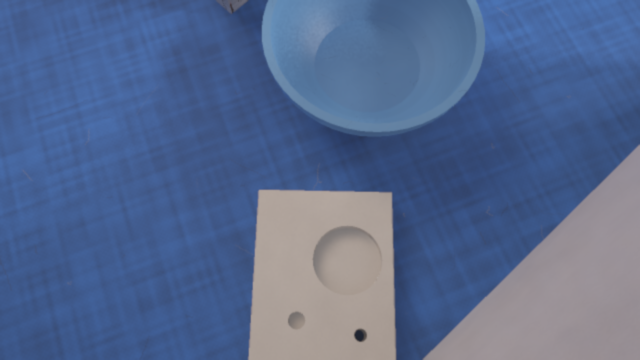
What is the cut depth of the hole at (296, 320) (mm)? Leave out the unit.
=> 4
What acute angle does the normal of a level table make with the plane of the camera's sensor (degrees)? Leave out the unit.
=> 72
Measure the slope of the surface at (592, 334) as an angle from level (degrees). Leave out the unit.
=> 90
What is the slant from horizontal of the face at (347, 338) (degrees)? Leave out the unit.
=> 0
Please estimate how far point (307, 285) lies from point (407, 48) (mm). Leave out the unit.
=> 144
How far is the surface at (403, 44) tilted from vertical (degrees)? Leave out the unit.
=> 90
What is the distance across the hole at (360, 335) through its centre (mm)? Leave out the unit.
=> 6
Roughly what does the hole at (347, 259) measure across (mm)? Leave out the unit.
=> 33
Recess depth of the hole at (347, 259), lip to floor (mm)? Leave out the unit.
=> 5
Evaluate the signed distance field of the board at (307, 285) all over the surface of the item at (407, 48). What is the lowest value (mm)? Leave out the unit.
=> 28
